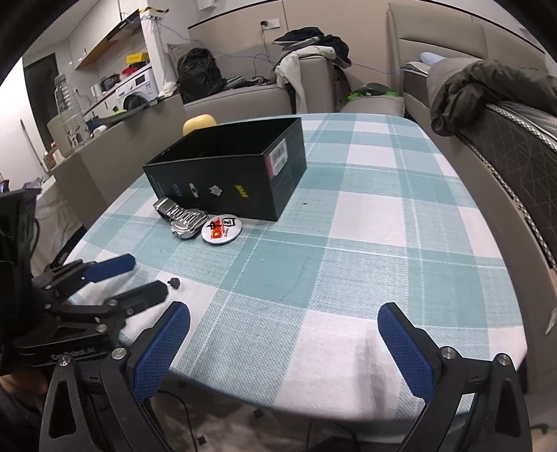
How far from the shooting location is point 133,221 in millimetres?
287

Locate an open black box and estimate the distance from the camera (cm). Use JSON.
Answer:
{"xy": [231, 170], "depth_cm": 20.3}

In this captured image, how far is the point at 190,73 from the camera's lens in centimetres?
133.2

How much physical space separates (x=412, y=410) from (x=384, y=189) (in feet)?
0.73

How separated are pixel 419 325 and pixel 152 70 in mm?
2368

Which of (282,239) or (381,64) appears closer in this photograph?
(282,239)

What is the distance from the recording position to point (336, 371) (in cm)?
11.4

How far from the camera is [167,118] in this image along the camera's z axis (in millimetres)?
525

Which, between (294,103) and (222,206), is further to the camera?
(294,103)

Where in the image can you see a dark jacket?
(476,89)

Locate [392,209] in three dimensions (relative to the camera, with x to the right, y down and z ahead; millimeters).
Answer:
(116, -18, 214)

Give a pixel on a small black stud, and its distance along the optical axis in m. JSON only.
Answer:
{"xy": [174, 283], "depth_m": 0.181}

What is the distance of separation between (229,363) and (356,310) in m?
0.09

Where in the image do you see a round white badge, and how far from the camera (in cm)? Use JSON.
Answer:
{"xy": [220, 228], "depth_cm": 22.4}

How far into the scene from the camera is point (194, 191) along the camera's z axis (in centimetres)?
24.0

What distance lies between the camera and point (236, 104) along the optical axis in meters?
1.33

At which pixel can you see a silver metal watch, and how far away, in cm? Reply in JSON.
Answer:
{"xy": [183, 218], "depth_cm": 23.9}

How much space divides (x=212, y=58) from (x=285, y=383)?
1982 millimetres

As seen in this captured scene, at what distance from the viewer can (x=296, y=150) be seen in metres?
0.25

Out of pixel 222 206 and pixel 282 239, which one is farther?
pixel 222 206

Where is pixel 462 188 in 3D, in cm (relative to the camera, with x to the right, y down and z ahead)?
(23.7, -5.3, 22.1)

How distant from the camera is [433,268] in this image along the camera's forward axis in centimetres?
15.2
